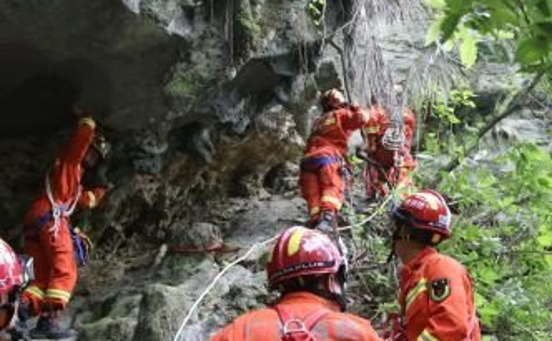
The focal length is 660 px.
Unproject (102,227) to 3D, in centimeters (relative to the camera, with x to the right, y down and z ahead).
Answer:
(-202, 66, 808)

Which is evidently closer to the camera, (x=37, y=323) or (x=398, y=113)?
(x=37, y=323)

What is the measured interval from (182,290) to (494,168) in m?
3.67

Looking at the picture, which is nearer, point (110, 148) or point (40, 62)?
point (40, 62)

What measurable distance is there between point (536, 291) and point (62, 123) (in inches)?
197

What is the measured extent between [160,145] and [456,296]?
4.52m

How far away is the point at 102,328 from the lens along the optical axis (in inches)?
246

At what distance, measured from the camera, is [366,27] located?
27.5ft

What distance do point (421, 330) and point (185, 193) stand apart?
18.1 feet

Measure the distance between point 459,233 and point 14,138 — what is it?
184 inches

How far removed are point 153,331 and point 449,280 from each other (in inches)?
97.7

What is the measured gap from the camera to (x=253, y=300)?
6489 mm

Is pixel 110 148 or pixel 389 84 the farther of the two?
pixel 389 84

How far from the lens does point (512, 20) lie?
1.59 meters

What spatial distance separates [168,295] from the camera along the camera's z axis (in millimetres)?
5589

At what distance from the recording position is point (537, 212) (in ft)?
17.1

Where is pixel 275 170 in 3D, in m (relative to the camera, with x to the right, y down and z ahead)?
(0.01, 0.00, 11.08)

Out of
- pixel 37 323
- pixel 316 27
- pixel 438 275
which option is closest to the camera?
pixel 438 275

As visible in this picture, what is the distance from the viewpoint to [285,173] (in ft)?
36.8

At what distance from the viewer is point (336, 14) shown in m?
8.26

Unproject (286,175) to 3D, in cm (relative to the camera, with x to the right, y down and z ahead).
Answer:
(21, 8, 1123)

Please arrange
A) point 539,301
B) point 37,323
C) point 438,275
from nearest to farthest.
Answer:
point 438,275 → point 539,301 → point 37,323

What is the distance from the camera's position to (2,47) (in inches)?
225
